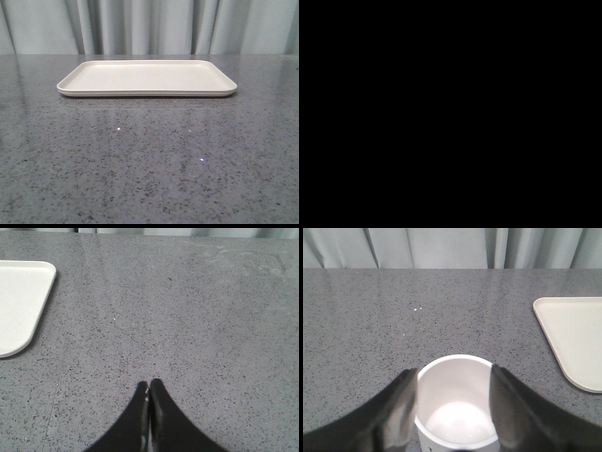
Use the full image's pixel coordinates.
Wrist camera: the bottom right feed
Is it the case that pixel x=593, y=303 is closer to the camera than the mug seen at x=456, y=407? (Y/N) N
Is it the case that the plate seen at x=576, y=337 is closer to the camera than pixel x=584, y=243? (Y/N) Y
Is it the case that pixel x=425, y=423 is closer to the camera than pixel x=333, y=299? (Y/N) Y
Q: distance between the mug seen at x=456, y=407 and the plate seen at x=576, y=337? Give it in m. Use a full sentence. Measured point to point, the mug seen at x=456, y=407 and the plate seen at x=576, y=337 are 0.24 m apart.
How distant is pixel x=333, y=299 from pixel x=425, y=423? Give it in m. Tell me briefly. The Euclidean distance from pixel x=425, y=423 to pixel x=333, y=299 measures 0.34 m.
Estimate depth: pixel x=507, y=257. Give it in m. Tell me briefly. Looking through the camera, pixel x=507, y=257 is about 0.60 m away.
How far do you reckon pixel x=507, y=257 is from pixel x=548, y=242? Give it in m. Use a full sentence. A straight line from pixel x=507, y=257 to pixel x=548, y=242 would be 0.11 m long.
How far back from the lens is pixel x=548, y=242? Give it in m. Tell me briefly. The picture puts pixel x=548, y=242 at a depth of 0.59 m.
